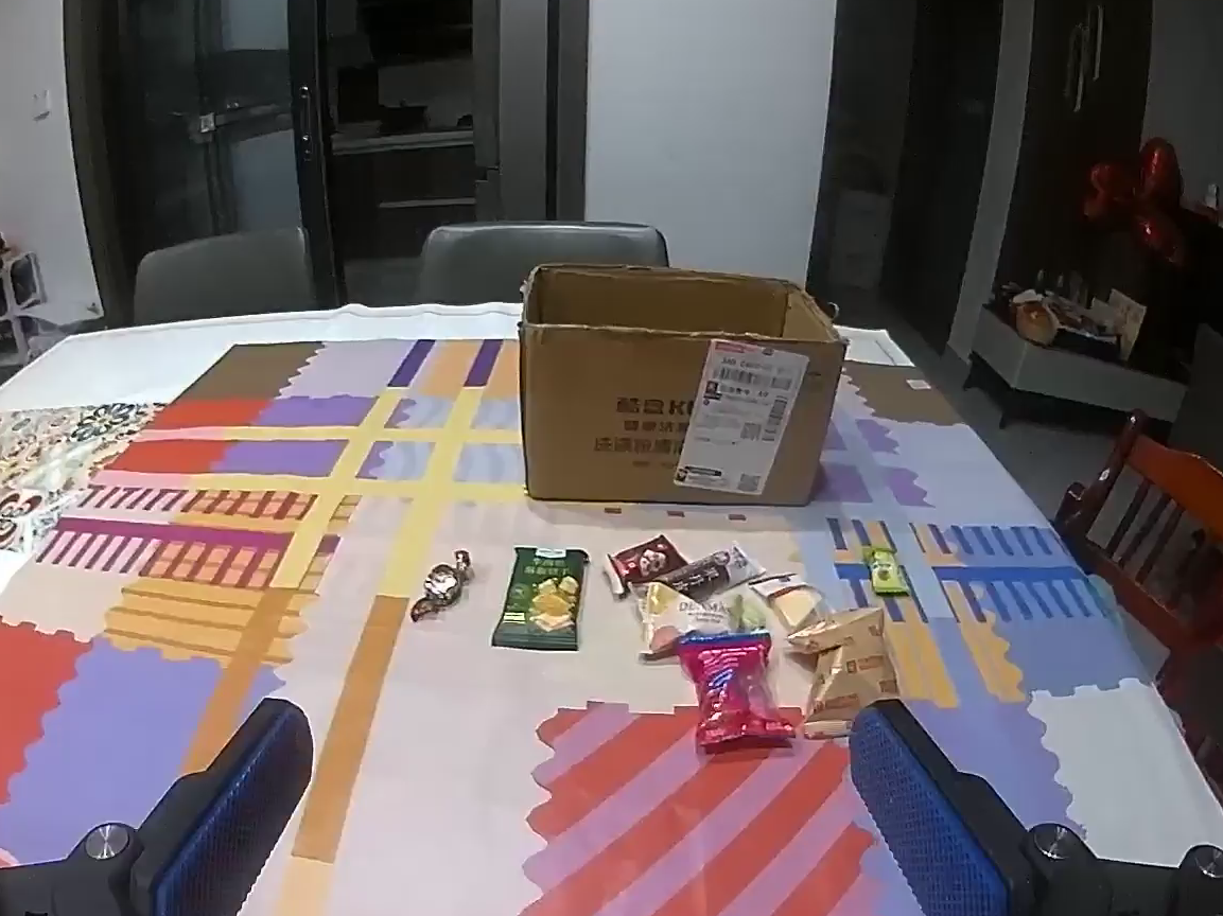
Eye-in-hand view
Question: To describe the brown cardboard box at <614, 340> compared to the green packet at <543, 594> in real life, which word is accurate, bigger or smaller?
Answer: bigger

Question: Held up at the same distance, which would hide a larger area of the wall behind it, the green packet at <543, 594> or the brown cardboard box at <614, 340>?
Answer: the brown cardboard box

